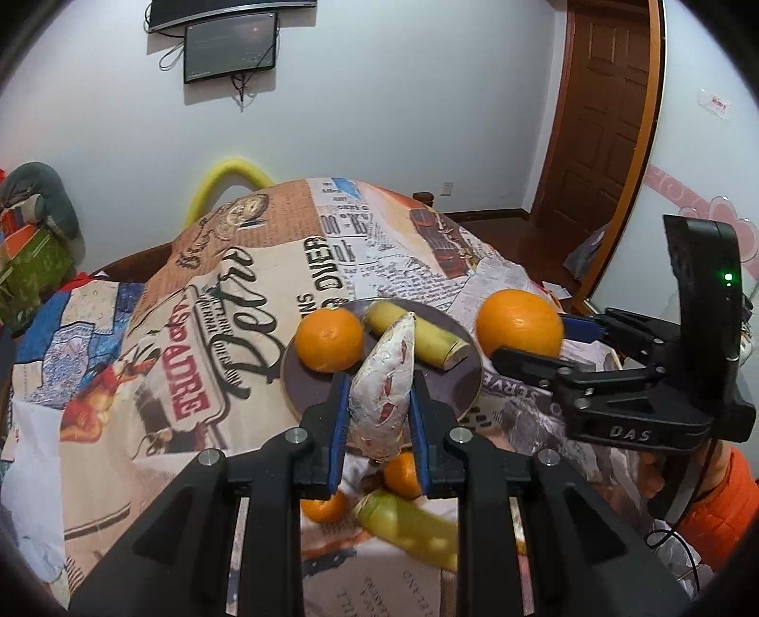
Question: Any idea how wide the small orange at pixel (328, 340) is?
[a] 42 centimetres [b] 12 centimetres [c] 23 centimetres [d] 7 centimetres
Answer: d

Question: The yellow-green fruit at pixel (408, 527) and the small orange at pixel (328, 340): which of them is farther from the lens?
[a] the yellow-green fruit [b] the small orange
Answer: b

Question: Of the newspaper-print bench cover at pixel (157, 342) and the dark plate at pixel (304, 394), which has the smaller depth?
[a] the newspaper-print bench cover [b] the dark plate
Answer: b

